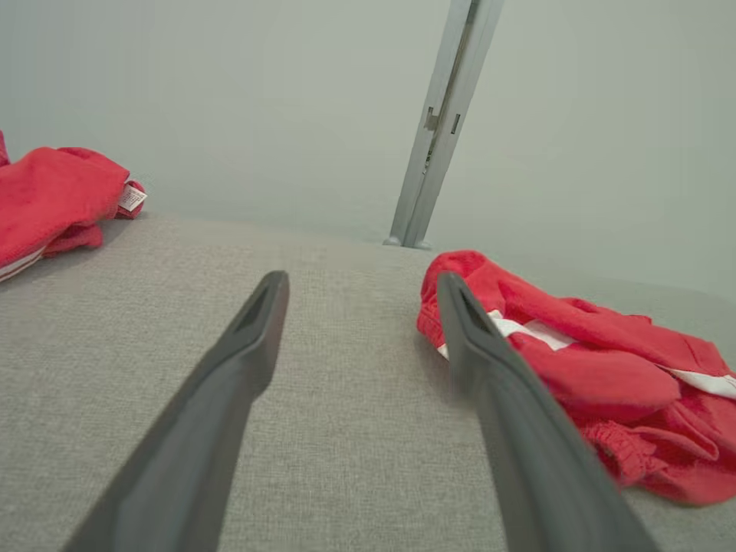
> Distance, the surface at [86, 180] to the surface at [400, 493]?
Roughly 368 millimetres.
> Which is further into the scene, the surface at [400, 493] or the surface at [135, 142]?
My answer is the surface at [135, 142].
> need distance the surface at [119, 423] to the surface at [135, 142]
Around 611 millimetres, point to point.
